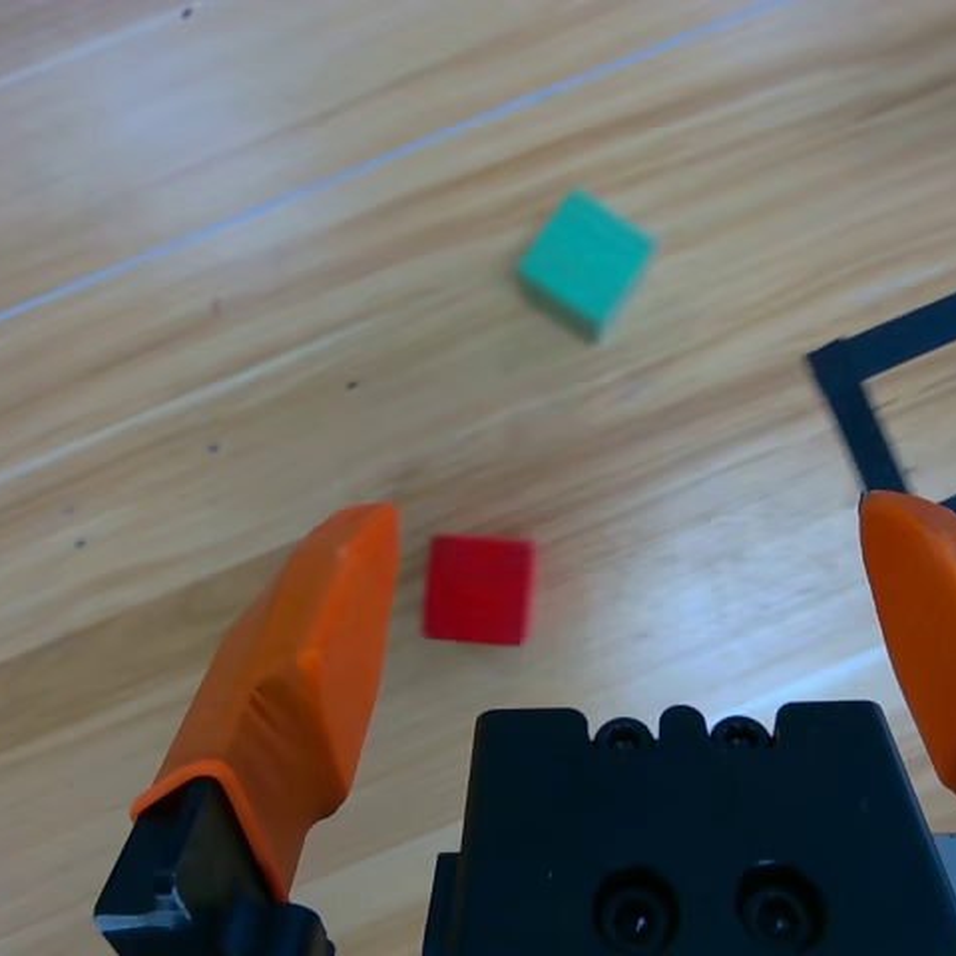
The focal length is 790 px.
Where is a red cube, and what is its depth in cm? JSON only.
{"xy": [478, 586], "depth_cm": 30.8}
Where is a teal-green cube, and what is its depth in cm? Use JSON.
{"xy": [586, 263], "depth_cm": 30.6}
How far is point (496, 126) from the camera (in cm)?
34.9
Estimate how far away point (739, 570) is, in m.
0.34
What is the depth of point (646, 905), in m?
0.06
